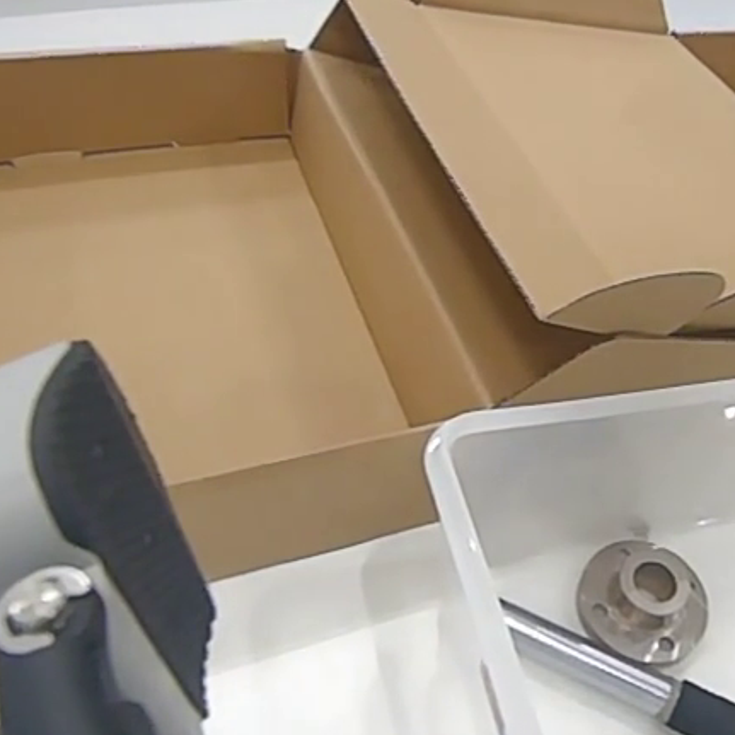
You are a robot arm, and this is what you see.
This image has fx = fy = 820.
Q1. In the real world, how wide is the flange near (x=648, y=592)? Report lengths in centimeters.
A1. 5.7 cm

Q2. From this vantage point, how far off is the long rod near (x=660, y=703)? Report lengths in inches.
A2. 12.7 in

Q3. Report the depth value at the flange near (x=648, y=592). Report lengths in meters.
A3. 0.347 m

